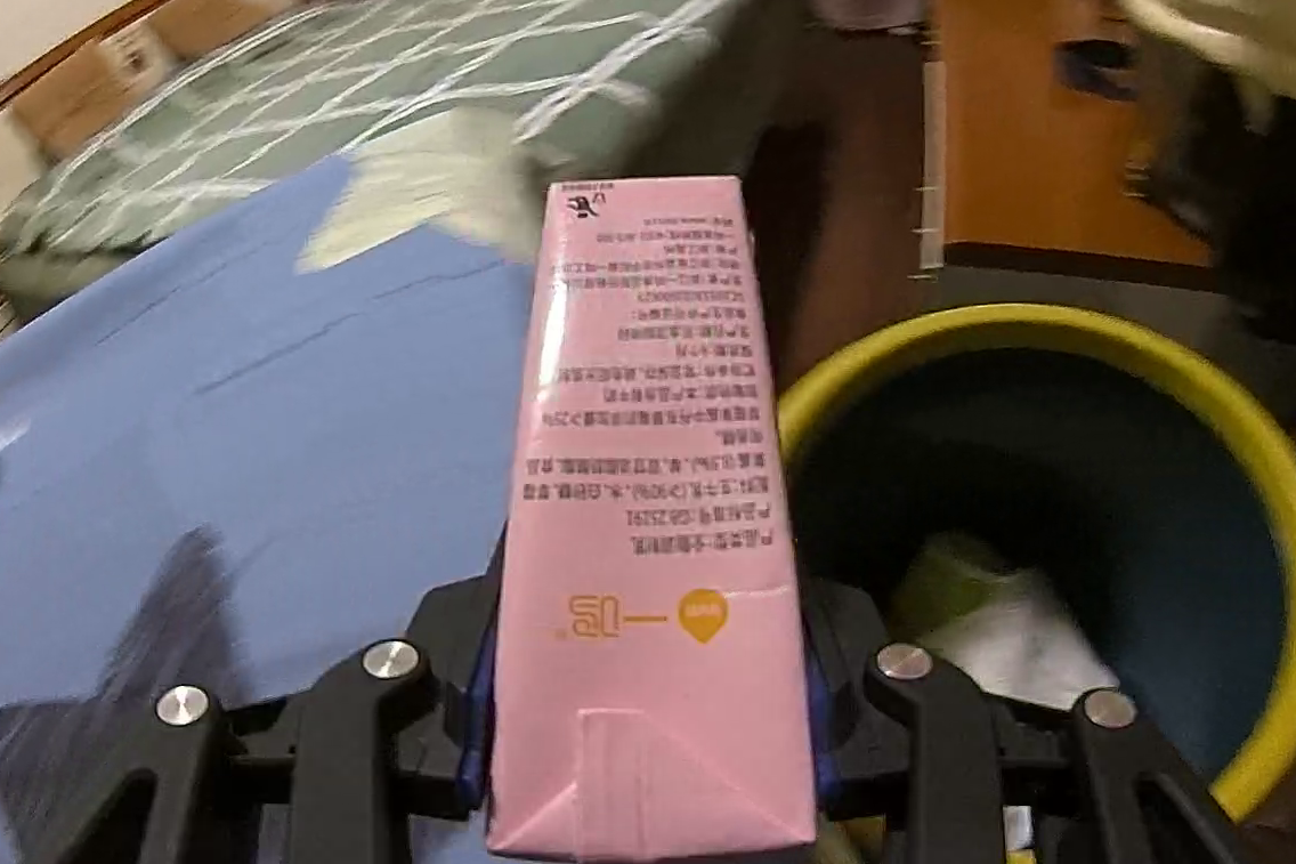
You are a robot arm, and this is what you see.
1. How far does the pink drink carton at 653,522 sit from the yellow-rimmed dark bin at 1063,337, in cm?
25.2
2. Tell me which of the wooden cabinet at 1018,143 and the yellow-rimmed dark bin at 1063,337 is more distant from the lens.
wooden cabinet
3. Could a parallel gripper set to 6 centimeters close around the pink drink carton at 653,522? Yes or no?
yes
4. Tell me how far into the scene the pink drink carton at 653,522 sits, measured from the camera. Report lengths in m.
0.093
